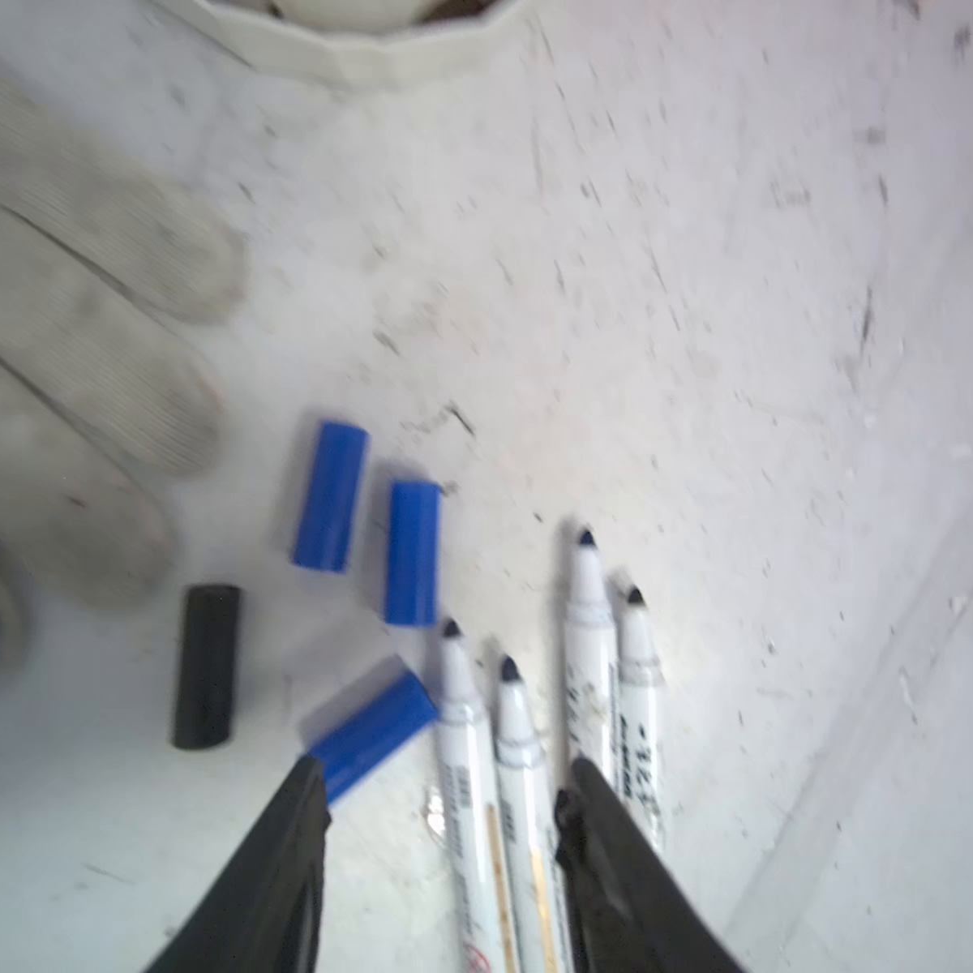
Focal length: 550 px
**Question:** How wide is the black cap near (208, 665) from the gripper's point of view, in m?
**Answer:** 0.013 m

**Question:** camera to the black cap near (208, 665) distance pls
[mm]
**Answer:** 128 mm

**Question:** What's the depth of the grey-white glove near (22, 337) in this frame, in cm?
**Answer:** 12.7 cm

